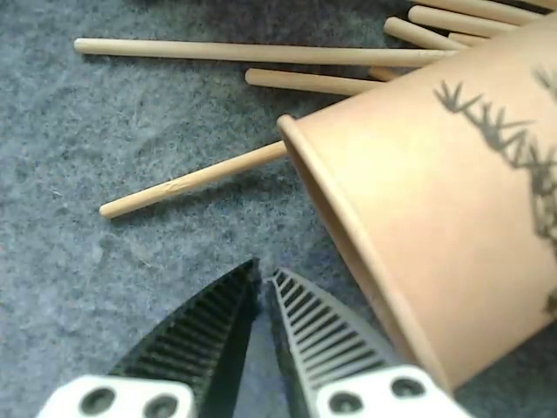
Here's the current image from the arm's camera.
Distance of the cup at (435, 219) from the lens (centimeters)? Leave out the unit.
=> 6.4
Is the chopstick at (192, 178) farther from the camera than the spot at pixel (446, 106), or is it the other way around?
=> chopstick at (192, 178)
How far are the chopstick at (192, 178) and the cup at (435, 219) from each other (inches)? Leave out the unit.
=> 3.6
